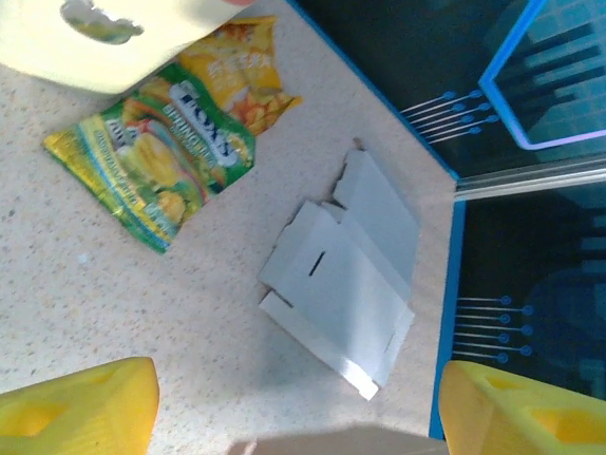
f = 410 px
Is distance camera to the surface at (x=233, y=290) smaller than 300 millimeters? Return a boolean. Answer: false
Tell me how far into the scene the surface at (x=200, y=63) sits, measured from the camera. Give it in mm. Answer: ~425 millimeters
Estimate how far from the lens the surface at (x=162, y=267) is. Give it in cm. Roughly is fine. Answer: ~40 centimeters
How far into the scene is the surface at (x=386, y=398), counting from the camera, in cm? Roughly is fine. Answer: ~64 centimeters
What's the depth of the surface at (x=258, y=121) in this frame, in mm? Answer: ~470 millimeters
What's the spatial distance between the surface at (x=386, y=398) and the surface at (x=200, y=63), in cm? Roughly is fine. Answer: ~54 centimeters
